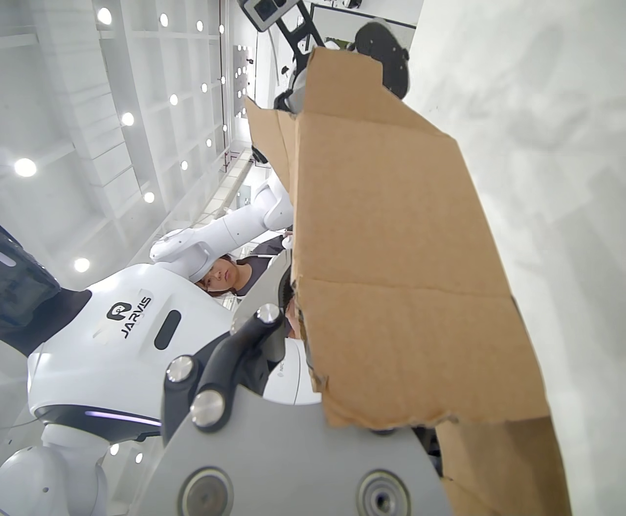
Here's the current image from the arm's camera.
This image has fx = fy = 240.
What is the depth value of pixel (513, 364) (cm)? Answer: 7.0cm
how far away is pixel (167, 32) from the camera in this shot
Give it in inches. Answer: 176.3in
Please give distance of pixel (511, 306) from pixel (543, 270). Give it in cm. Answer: 16.0cm
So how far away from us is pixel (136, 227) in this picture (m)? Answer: 4.691m
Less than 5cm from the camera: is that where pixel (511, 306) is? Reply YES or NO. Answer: NO
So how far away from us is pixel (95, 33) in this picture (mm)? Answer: 3405mm
